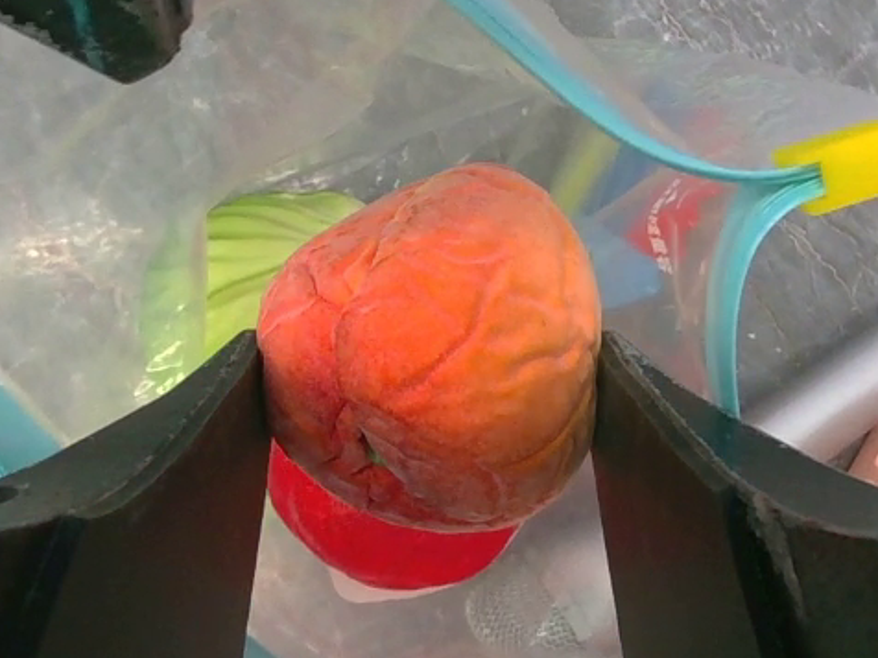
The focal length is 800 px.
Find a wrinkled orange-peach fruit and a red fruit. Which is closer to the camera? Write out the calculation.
Wrinkled orange-peach fruit: at (427, 327), depth ~ 11.8 cm
Red fruit: at (395, 557), depth ~ 19.1 cm
Depths: 11.8 < 19.1
Closer to the camera: wrinkled orange-peach fruit
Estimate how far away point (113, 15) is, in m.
0.102
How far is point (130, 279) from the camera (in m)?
0.317
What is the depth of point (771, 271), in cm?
34.2
